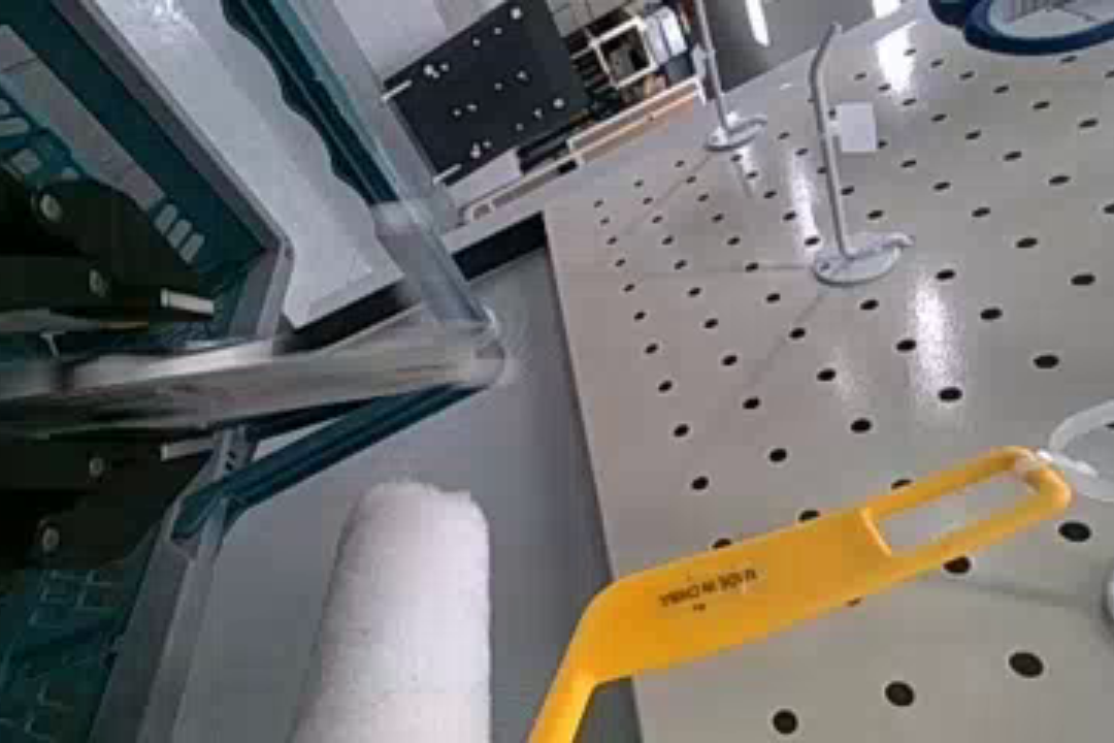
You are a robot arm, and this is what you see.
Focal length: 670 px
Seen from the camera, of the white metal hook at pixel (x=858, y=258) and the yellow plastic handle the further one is the white metal hook.
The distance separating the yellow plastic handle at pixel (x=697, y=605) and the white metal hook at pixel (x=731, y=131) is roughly 14.8 inches.
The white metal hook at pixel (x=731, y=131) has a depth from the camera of 16.9 inches.
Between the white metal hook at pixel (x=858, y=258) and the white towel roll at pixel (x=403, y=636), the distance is 10.0 inches.
